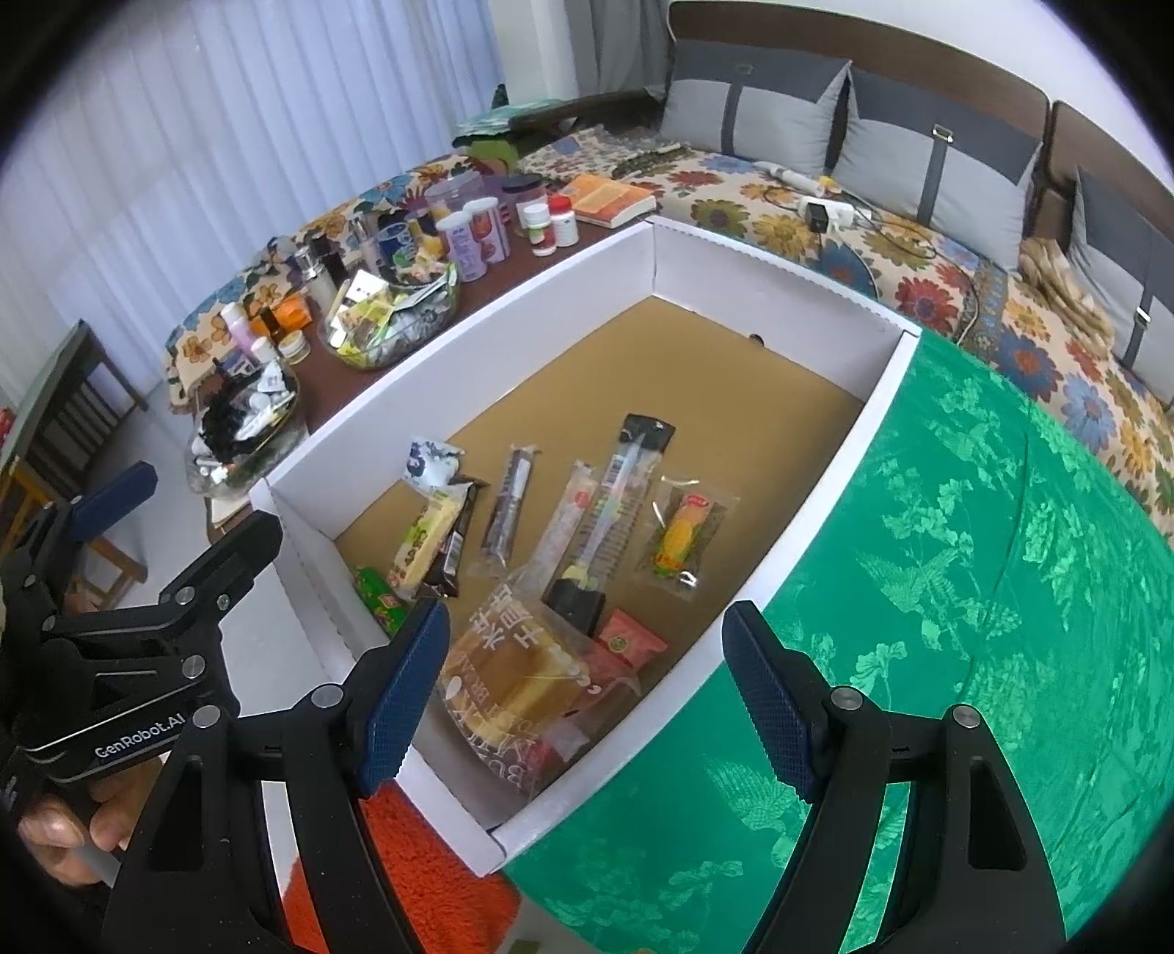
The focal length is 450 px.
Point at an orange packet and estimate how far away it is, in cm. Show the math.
Position in the image: (632, 641)
Opposite edges: (605, 624), (653, 659)
Size in pixels = sqrt((653 - 605)^2 + (659 - 624)^2) = 59 px
Real size: about 3.7 cm
Distance from the camera = focal length * real size / size in pixels = 450 * 3.7 / 59 = 28.2 cm
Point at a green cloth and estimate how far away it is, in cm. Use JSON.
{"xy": [954, 558], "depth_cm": 27.9}
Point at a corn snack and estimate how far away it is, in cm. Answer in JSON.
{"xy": [679, 540], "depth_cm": 30.4}
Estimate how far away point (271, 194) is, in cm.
168.0
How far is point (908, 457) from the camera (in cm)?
33.9
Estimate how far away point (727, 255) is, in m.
0.39
